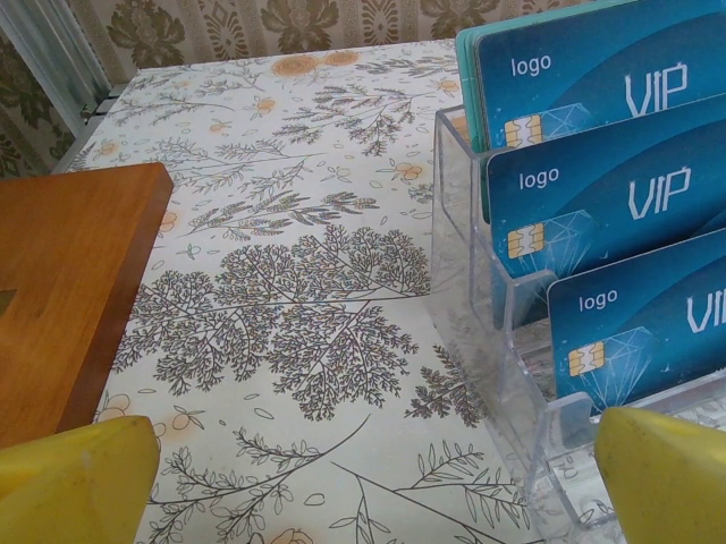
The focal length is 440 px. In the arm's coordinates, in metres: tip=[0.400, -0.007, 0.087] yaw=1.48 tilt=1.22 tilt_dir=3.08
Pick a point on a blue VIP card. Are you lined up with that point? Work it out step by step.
Blue VIP card: pixel (639, 322)
Spot straight below the gripper: (393, 524)
Offset right in the picture ≈ 0.073 m
Offset up in the picture ≈ 0.034 m
Picture right, in the arm's axes = (cos(yaw), sin(yaw)) = (cos(1.48), sin(1.48)) = (0.091, 0.996)
Picture up, in the arm's axes = (-sin(yaw), cos(yaw)) = (-0.996, 0.091)
Move = offset right * picture right + offset up * picture up = 0.073 * (0.091, 0.996) + 0.034 * (-0.996, 0.091) = (-0.027, 0.076) m
New position = tip + move = (0.400, -0.007) + (-0.027, 0.076) = (0.373, 0.069) m
Distance to move = sqrt((-0.027)^2 + 0.076^2) = 0.081 m
Lined up (within 0.02 m)? 0.081 >= 0.02, so no
